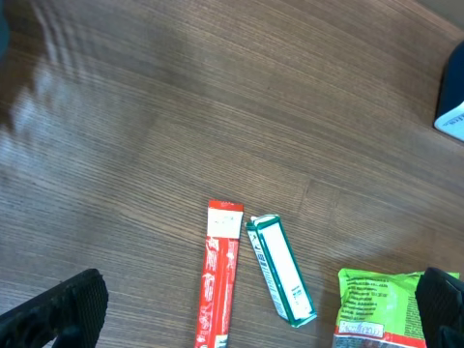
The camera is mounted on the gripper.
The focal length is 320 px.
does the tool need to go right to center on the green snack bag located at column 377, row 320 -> yes
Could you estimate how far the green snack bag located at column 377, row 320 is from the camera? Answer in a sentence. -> The scene depth at the green snack bag located at column 377, row 320 is 30.5 cm.
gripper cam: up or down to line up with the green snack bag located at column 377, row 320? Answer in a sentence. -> Going by the hand-eye camera, the hand must shift toward the green snack bag located at column 377, row 320 down.
